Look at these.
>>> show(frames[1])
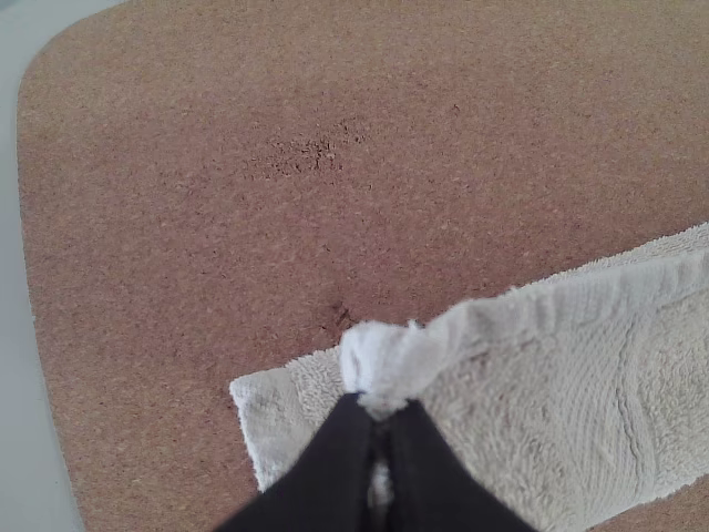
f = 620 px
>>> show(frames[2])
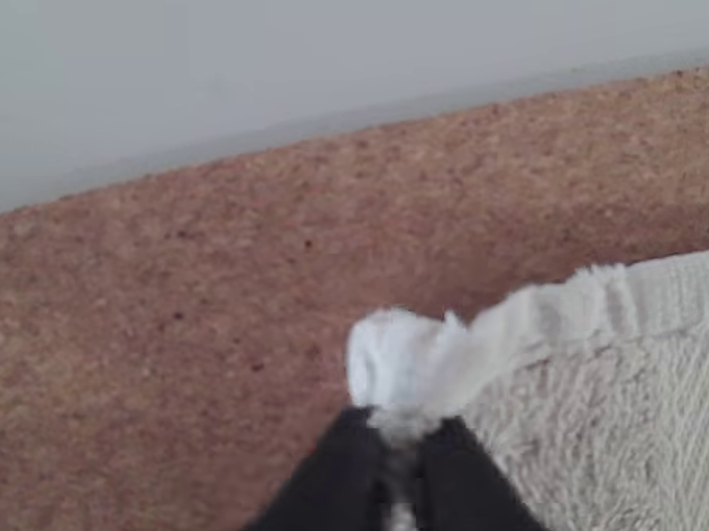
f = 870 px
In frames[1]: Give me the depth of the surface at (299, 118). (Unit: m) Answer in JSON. {"result_m": 0.238}
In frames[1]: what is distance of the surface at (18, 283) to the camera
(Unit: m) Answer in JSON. {"result_m": 0.210}
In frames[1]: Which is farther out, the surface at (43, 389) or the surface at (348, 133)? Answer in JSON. {"result": "surface at (348, 133)"}
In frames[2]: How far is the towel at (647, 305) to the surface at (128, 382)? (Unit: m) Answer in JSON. {"result_m": 0.078}
